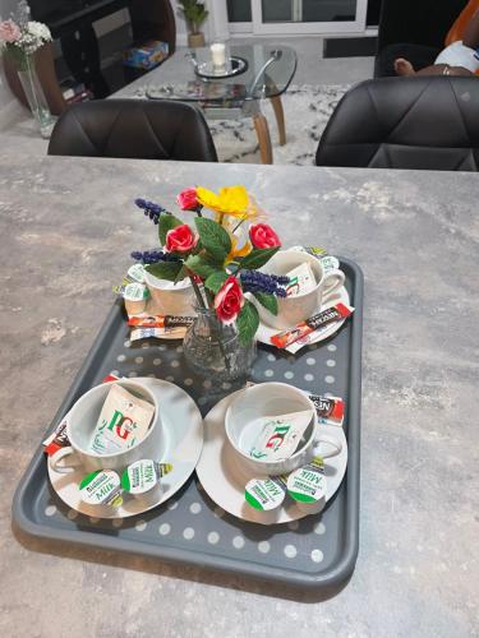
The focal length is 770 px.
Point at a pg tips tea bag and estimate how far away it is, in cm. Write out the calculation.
Location: (121, 421)
Endpoints: (100, 453), (137, 397)
Apparent span = √((137 − 100)² + (453 − 397)²) = 67 px
Real span ≈ 6.6 cm
Depth = focal length × real span ÷ apparent span = 770 × 6.6 ÷ 67 = 75.9 cm
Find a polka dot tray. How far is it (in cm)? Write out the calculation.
Location: (192, 507)
Endpoints: (13, 507), (358, 440)
Apparent span = √((358 − 13)² + (507 − 440)²) = 351 px
Real span ≈ 32.4 cm
Depth = focal length × real span ÷ apparent span = 770 × 32.4 ÷ 351 = 71.1 cm
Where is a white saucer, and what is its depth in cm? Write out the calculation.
Location: (174, 453)
Endpoints: (81, 512), (198, 412)
Apparent span = √((198 − 81)² + (512 − 412)²) = 154 px
Real span ≈ 15.2 cm
Depth = focal length × real span ÷ apparent span = 770 × 15.2 ÷ 154 = 76.0 cm
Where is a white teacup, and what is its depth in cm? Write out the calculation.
Location: (272, 407)
Endpoints: (229, 406), (335, 454)
Apparent span = √((335 − 229)² + (454 − 406)²) = 116 px
Real span ≈ 11.4 cm
Depth = focal length × real span ÷ apparent span = 770 × 11.4 ÷ 116 = 75.7 cm
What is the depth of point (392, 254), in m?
0.973
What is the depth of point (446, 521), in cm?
69.9
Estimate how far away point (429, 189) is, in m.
1.084
